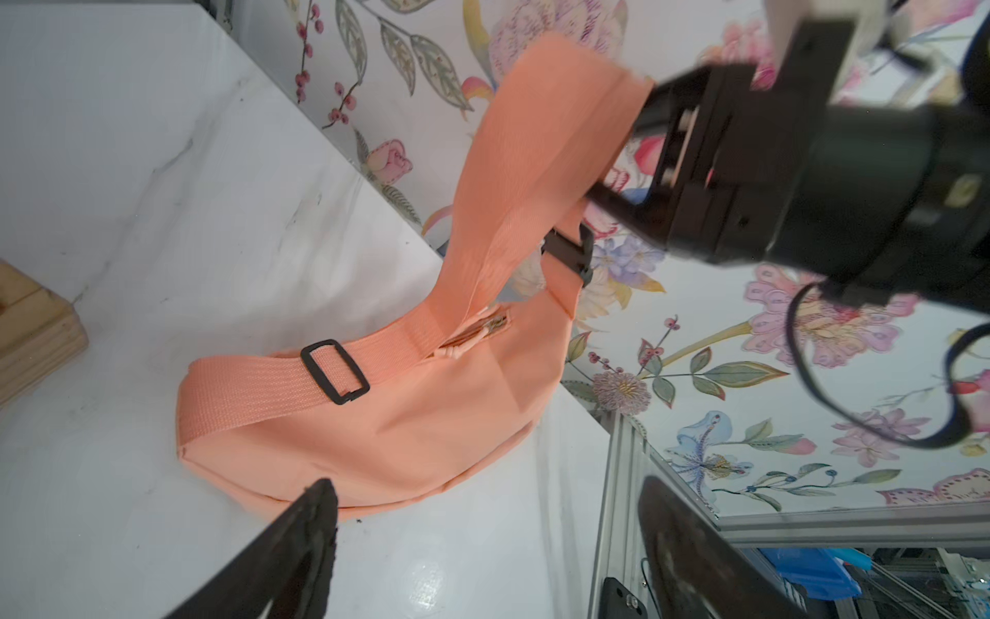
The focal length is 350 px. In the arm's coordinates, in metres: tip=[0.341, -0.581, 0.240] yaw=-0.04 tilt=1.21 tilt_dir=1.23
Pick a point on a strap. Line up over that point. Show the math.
Strap: pixel (513, 160)
Going straight down, the gripper lands at: (289, 545)
Gap right in the image: about 0.002 m
Gap up in the image: about 0.132 m
Image right, in the arm's axes = (cos(yaw), sin(yaw)) = (cos(-0.04), sin(-0.04)) = (0.999, -0.040)
Image up, in the arm's axes = (-sin(yaw), cos(yaw)) = (0.040, 0.999)
Move = gap right * image right + gap up * image up = 0.002 * (0.999, -0.040) + 0.132 * (0.040, 0.999) = (0.007, 0.132) m
Target = tip + move = (0.341, -0.581) + (0.007, 0.132) = (0.348, -0.449) m
Distance to move = sqrt(0.007^2 + 0.132^2) = 0.132 m
Lined up before moving (within 0.02 m)? 0.132 >= 0.02, so no
